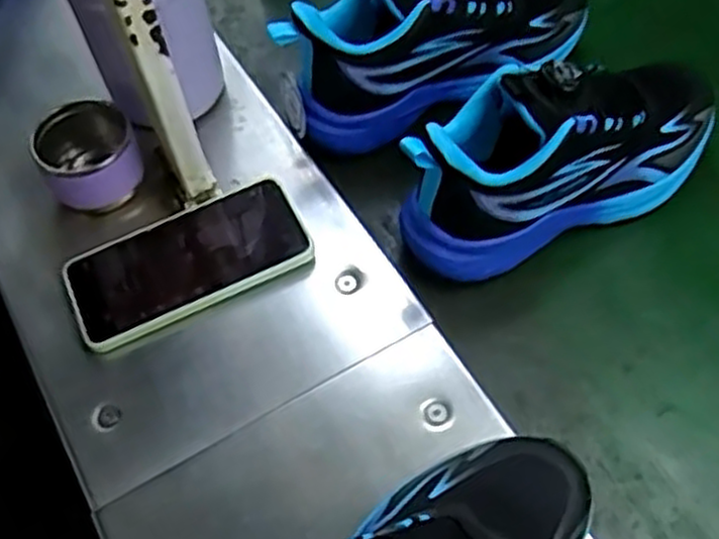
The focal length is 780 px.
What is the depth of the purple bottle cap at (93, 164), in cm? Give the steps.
Edges: (32, 156), (141, 156)
Actual span: about 7.9 cm
Apparent span = 141 - 32 = 109 px
Distance from the camera = focal length * actual span / apparent span = 780 * 7.9 / 109 = 56.5 cm
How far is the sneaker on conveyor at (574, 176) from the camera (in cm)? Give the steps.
Edges: (399, 223), (712, 91)
Actual span: about 22.5 cm
Apparent span = sqrt((712 - 399)^2 + (223 - 91)^2) = 340 px
Distance from the camera = focal length * actual span / apparent span = 780 * 22.5 / 340 = 51.6 cm
